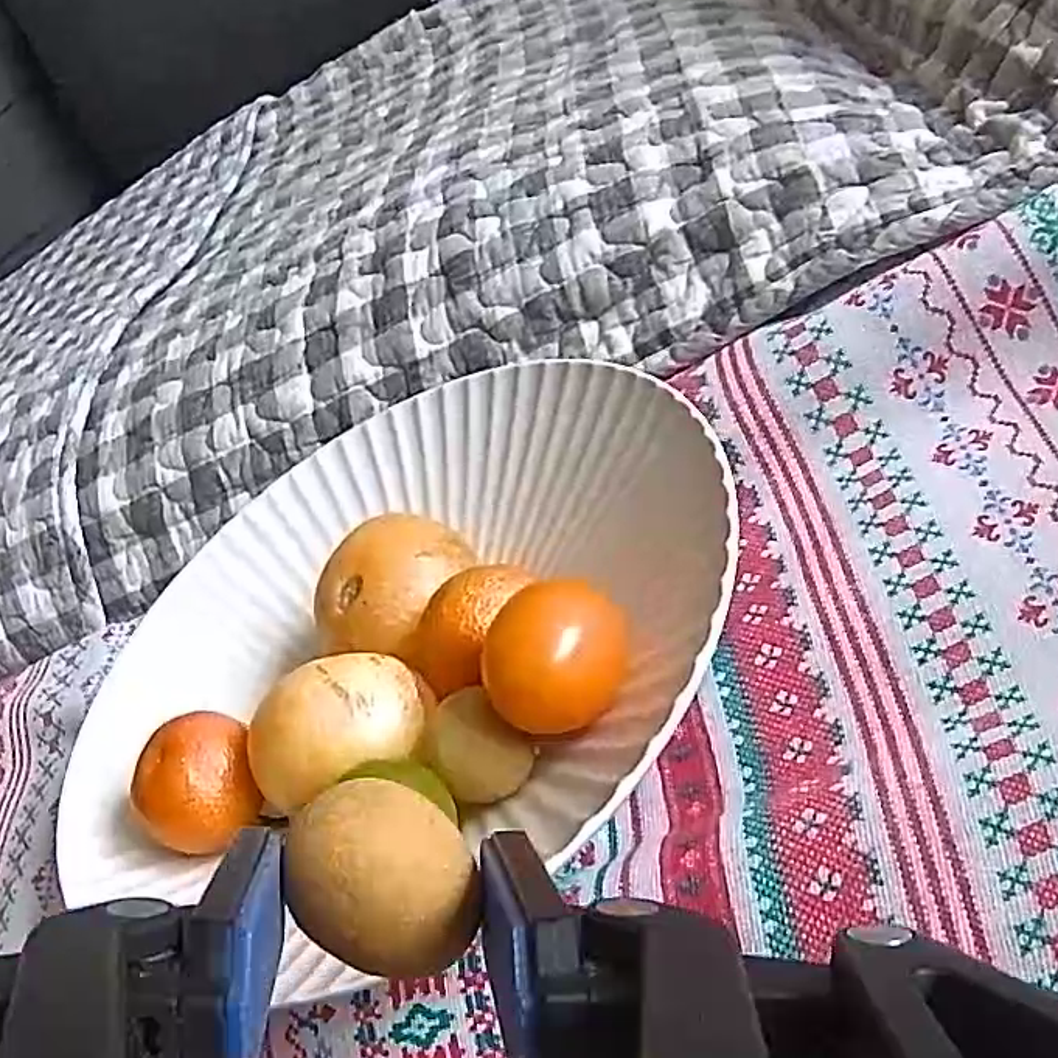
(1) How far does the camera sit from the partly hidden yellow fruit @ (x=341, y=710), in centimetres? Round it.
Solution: About 27 cm.
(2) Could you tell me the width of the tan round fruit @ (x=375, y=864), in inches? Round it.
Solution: About 1 in.
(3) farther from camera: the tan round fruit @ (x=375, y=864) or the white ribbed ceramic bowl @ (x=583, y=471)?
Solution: The white ribbed ceramic bowl.
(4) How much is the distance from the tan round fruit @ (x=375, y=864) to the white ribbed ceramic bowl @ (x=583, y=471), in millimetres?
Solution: About 206 mm.
